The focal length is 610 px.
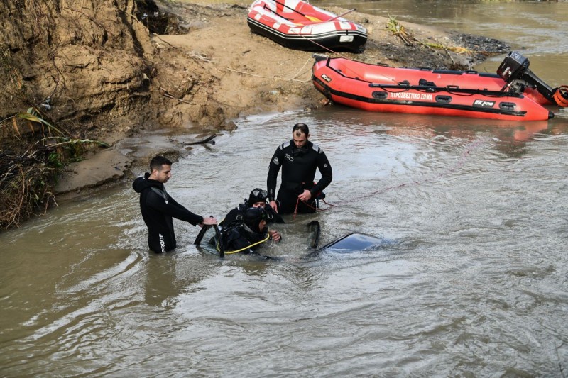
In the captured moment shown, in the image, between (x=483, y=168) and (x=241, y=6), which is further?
(x=241, y=6)

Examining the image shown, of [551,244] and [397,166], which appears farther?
[397,166]

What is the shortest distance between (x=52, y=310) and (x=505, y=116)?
32.4 feet

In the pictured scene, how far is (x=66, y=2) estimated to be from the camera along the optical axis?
11414 millimetres

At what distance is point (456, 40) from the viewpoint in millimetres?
19828

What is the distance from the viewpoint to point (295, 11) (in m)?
17.1

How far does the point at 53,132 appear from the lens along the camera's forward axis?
31.4ft

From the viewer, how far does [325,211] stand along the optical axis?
7.90 metres

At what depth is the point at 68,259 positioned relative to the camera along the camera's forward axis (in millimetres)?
6508

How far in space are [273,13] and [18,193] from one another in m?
10.6

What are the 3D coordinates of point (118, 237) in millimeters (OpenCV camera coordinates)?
(-1944, 566, 7113)

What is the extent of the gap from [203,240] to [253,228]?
761mm

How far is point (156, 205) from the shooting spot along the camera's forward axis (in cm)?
593

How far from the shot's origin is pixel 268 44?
1577 cm

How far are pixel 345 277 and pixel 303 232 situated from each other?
1.40 m

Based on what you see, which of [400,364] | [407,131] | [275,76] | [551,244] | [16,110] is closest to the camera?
[400,364]

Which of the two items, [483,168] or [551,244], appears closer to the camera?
[551,244]

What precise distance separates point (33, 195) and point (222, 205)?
8.01 feet

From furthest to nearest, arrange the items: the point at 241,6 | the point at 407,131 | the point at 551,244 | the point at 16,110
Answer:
the point at 241,6 > the point at 407,131 > the point at 16,110 > the point at 551,244

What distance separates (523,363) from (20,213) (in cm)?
608

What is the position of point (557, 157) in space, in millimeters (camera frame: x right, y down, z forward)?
(4476, -523, 9922)

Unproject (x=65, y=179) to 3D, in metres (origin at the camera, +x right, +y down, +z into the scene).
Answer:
(-3.13, -0.14, 8.70)

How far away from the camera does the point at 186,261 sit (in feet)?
20.7
